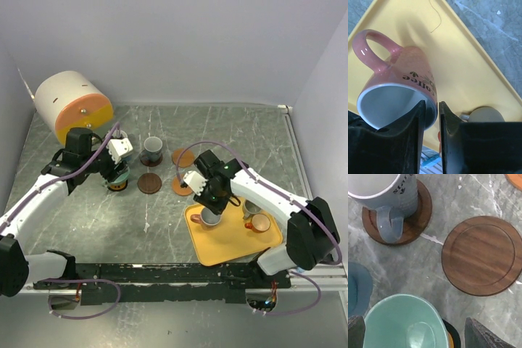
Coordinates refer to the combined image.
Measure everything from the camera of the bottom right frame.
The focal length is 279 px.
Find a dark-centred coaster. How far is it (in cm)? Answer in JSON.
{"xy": [448, 345], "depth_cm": 24.5}
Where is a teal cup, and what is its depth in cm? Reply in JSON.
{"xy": [408, 343], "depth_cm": 31.3}
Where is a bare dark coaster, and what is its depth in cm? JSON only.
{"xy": [483, 256], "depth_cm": 30.4}
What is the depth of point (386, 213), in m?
0.26
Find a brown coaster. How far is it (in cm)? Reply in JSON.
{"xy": [420, 209], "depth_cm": 32.9}
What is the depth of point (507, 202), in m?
0.31
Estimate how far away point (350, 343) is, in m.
0.12
